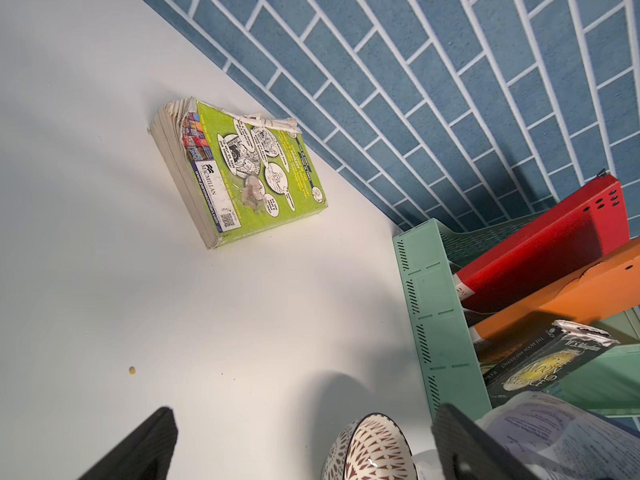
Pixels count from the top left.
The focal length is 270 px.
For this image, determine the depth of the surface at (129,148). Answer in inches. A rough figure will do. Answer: The surface at (129,148) has a depth from the camera of 9 inches.
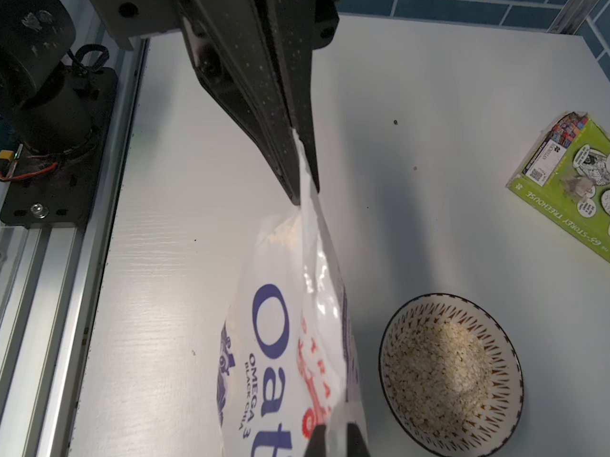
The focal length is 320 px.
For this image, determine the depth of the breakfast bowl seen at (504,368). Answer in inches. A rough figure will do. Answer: The breakfast bowl seen at (504,368) has a depth from the camera of 10 inches.
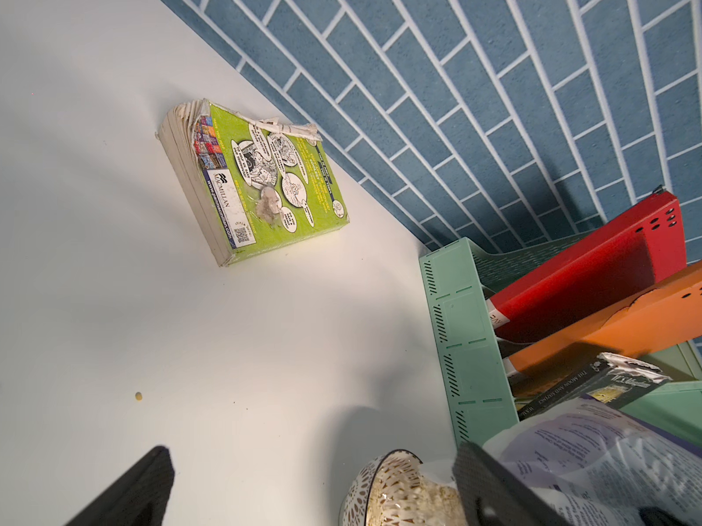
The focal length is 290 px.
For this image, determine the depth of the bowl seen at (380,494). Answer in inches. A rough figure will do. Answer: The bowl seen at (380,494) has a depth from the camera of 10 inches.
